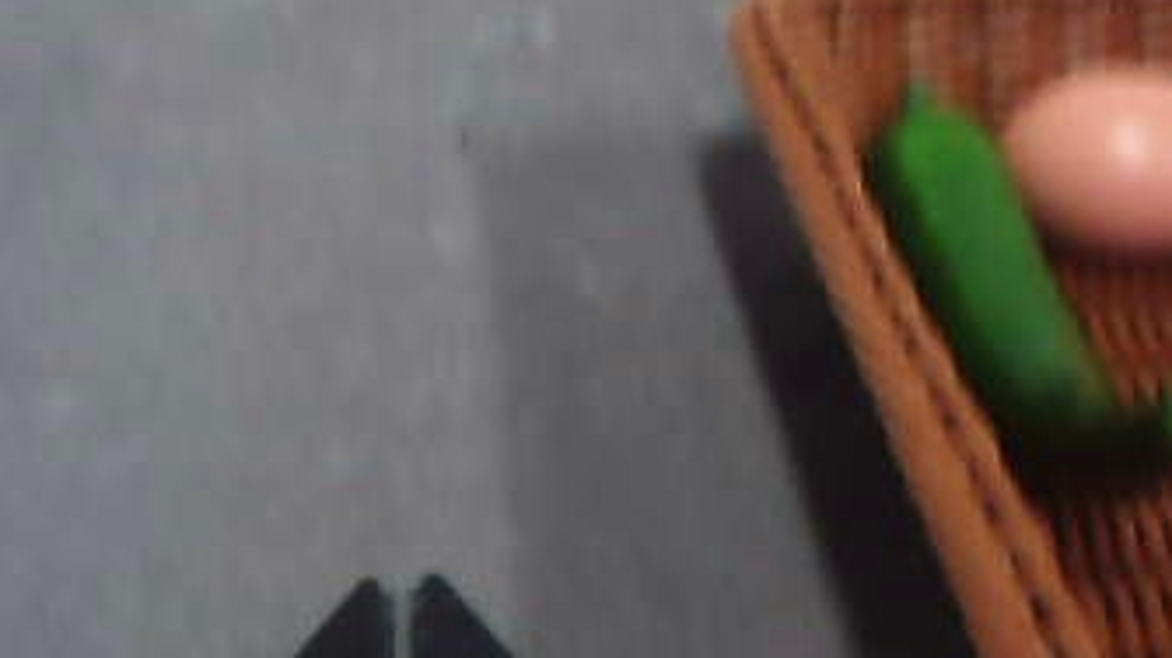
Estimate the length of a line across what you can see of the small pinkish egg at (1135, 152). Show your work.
Actual size: about 4.9 cm
Endpoints: (1135, 64), (1135, 257)
Apparent size = 257 - 64 = 193 px
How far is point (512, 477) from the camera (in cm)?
33.9
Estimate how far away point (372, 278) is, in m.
0.41
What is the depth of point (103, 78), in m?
0.52
